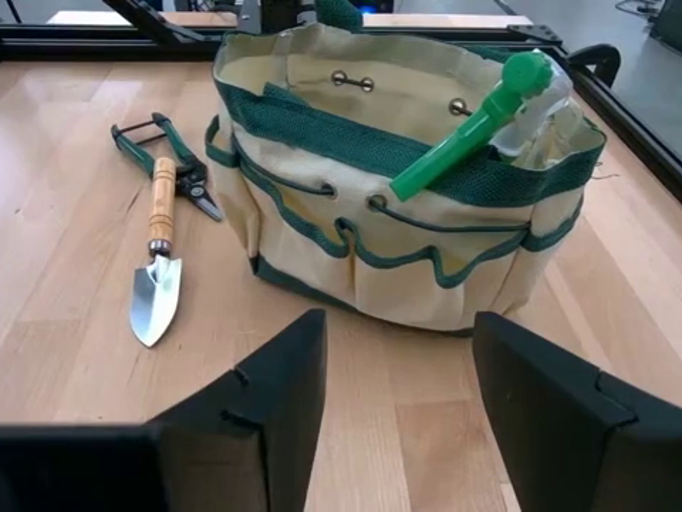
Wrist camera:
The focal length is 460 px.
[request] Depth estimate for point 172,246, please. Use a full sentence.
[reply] The image puts point 172,246 at a depth of 34.2 cm.
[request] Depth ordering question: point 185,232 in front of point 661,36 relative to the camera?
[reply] Yes
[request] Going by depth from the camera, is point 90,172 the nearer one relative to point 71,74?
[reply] Yes
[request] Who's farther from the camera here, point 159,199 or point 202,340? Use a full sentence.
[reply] Of the two, point 159,199 and point 202,340, the farther is point 159,199.
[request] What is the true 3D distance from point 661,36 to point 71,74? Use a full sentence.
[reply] The Euclidean distance from point 661,36 to point 71,74 measures 376.4 cm.
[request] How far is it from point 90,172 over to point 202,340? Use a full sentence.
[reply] From point 90,172 to point 202,340 it is 22.6 cm.
